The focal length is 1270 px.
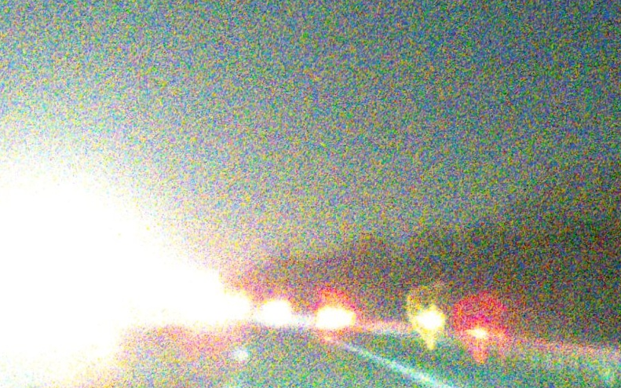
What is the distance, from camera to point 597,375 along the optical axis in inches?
1019

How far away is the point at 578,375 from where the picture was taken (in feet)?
85.4

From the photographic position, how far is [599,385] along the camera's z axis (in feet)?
80.7

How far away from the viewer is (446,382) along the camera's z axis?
23.7 metres
